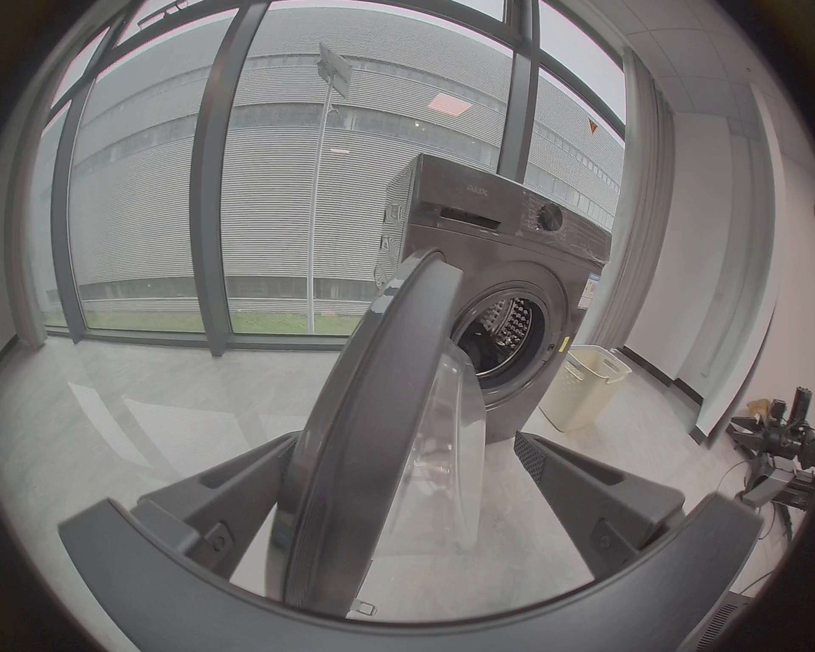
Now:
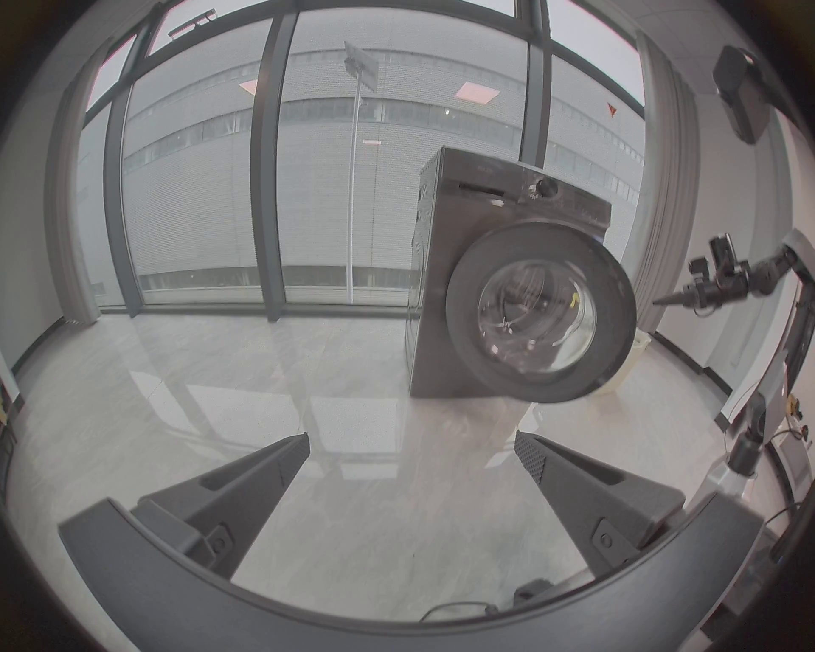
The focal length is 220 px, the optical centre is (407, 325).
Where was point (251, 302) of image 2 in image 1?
[196, 331]
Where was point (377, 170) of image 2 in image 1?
[337, 181]
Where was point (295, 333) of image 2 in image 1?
[243, 371]
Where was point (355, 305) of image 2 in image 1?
[312, 335]
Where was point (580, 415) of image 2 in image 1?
hidden
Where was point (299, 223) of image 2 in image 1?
[246, 240]
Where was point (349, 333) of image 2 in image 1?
[304, 370]
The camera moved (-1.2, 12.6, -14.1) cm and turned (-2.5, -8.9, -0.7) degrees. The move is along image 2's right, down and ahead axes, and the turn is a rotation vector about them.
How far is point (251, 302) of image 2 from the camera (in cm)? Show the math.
Match in image 1: (196, 331)
Lens distortion: too large to triangulate
Depth by eye ≈ 133.6 cm
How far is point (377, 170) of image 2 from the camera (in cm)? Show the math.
Match in image 1: (337, 181)
Lens distortion: too large to triangulate
Depth by eye ≈ 104.0 cm
